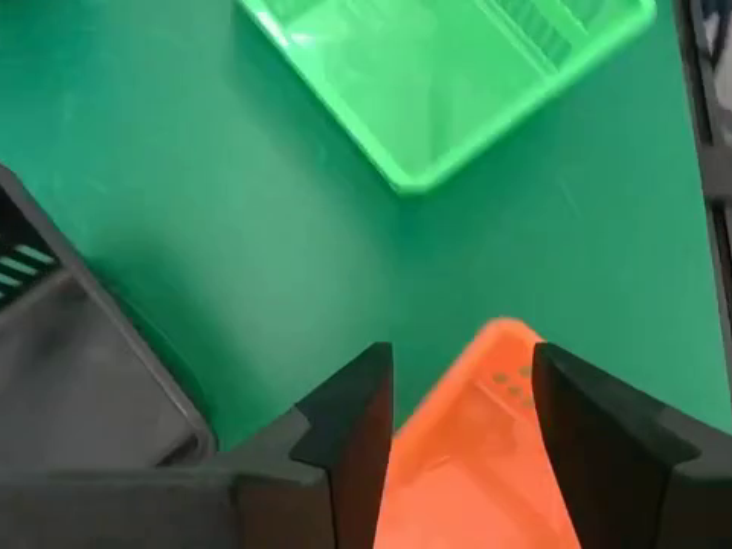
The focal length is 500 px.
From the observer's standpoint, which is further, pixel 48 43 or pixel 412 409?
pixel 48 43

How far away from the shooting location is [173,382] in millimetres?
161

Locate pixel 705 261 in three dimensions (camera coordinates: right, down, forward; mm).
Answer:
(159, -6, 214)

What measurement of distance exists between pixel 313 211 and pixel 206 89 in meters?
0.072

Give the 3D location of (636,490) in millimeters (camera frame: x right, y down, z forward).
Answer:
(35, 28, 60)

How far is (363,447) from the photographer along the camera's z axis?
74 millimetres

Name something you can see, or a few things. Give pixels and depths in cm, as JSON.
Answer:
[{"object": "green basket", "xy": [444, 69], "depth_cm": 22.6}, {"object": "red-orange basket", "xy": [482, 435], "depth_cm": 20.2}, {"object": "black basket", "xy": [31, 343], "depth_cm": 20.8}]

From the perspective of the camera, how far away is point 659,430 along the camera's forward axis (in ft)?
0.199

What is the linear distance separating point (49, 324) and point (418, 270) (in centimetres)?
15.0

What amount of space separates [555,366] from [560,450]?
0.015 metres

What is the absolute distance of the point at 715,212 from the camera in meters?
0.232

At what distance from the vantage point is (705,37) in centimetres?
23.4

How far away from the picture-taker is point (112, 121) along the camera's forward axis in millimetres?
222

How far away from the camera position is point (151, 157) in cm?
22.0

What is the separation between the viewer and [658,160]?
221 mm

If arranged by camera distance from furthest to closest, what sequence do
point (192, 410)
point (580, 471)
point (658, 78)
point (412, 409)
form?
point (658, 78), point (412, 409), point (192, 410), point (580, 471)

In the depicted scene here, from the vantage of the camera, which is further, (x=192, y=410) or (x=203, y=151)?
(x=203, y=151)

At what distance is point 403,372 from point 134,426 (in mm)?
109
